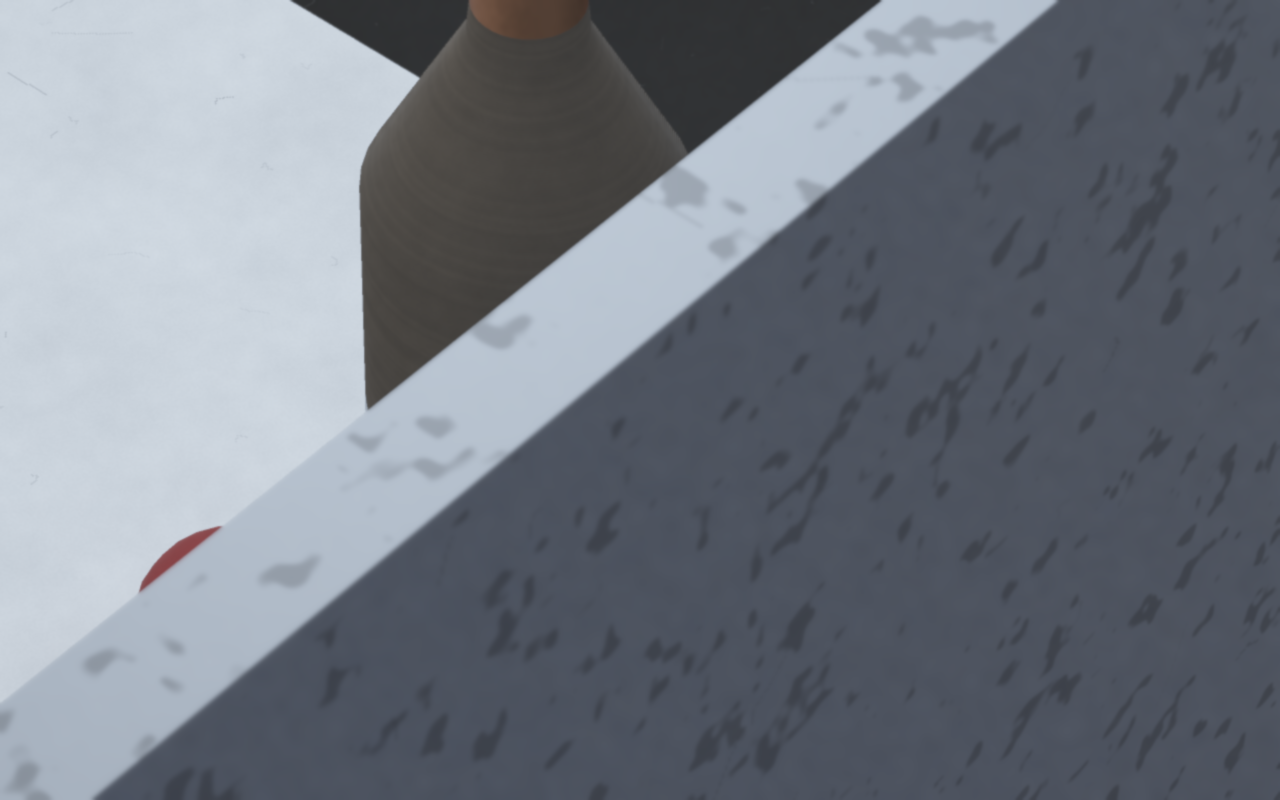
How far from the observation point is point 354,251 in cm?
145.6

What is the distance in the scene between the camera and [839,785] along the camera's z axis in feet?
2.473

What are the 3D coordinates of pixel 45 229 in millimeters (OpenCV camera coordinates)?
(-199, -57, 1459)

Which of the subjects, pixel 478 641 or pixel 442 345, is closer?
pixel 478 641

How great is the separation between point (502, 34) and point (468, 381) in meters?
0.489

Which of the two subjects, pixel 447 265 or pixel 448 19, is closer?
pixel 447 265

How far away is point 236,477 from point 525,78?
1.062 ft

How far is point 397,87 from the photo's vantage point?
151.3 cm

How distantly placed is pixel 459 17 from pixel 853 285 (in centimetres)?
197.4

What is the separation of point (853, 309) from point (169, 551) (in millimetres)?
659

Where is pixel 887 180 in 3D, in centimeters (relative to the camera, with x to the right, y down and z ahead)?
(3.7, -3.3, 64.9)

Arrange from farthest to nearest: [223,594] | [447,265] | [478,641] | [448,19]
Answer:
[448,19] → [447,265] → [478,641] → [223,594]

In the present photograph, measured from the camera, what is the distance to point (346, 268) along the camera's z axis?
4.757 ft

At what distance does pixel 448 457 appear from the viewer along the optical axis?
1.954 ft

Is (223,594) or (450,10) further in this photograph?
(450,10)

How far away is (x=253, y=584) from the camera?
0.579 metres

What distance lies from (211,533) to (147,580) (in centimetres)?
2.3

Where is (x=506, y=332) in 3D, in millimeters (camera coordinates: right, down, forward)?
(-19, -9, 613)

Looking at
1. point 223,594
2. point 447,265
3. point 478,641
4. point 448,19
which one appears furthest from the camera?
point 448,19

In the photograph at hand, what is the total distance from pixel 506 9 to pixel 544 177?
0.047 meters

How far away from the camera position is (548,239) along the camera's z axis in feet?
3.631

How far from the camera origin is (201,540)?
1.291 m

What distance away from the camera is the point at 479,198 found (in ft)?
3.624
